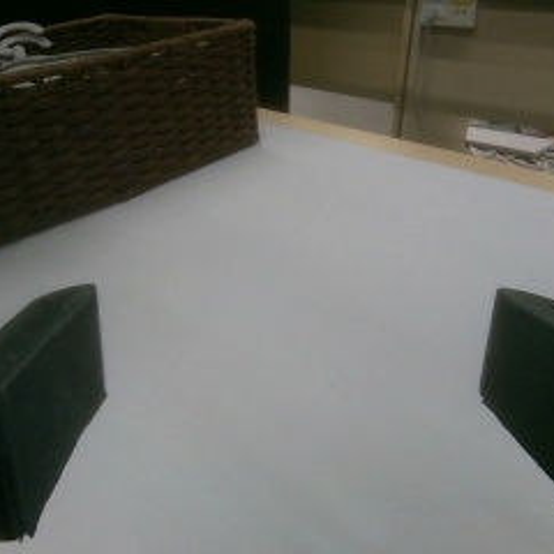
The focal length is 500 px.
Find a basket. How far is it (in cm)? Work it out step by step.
Location: (72, 132)
Edge pixels: (10, 74), (70, 218)
Size in the image = sqrt((70 - 10)^2 + (218 - 74)^2) = 156 px
Physical size: about 11.8 cm
Depth = focal length * physical size / size in the image = 500 * 11.8 / 156 = 37.8 cm
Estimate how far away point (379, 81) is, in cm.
183.7
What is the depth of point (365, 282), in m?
0.33
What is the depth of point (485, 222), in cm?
38.7
